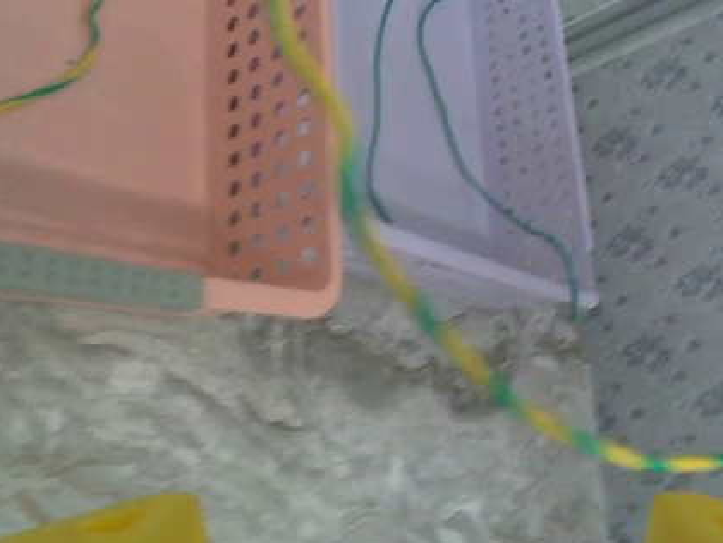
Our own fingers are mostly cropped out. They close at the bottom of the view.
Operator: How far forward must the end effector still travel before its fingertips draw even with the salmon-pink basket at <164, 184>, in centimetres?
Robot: 23
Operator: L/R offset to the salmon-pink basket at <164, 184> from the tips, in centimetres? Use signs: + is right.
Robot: -12
